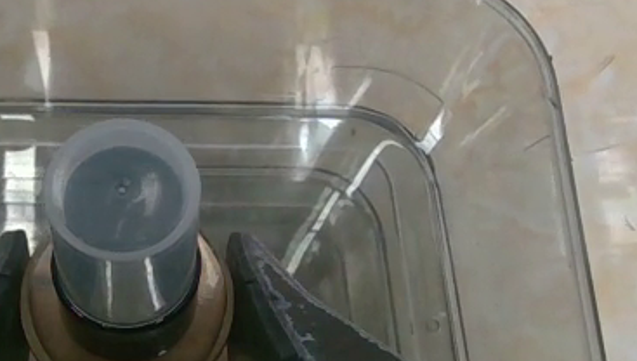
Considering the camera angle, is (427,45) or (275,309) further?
(427,45)

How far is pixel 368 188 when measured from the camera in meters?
0.328

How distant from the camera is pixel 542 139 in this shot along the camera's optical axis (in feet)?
1.162

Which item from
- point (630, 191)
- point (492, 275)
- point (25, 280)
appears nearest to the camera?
point (25, 280)

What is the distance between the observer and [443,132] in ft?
1.131

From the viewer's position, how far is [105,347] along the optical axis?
115 millimetres

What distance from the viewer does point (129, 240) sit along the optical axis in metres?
0.091

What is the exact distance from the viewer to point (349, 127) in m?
0.335

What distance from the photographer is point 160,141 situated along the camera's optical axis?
0.096 m

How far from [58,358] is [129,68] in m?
0.224

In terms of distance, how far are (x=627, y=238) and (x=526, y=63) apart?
87mm

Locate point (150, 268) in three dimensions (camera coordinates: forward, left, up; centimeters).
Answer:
(9.4, 2.1, -1.1)

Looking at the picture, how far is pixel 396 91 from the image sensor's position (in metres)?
0.347

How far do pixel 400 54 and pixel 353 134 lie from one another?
0.047m

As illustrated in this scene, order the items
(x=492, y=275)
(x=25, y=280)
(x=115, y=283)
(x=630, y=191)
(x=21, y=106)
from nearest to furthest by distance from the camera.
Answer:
(x=115, y=283) < (x=25, y=280) < (x=21, y=106) < (x=492, y=275) < (x=630, y=191)

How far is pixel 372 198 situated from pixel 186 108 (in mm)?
87

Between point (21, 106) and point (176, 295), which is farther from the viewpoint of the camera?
point (21, 106)

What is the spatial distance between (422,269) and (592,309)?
69 millimetres

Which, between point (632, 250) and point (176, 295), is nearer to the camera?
point (176, 295)

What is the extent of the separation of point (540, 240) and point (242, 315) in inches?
9.55

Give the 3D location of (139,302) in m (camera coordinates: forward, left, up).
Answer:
(0.101, 0.025, -0.017)

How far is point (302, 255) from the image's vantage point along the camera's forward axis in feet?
1.016

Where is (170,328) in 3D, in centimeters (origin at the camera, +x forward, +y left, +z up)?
(11.5, 2.3, -2.3)
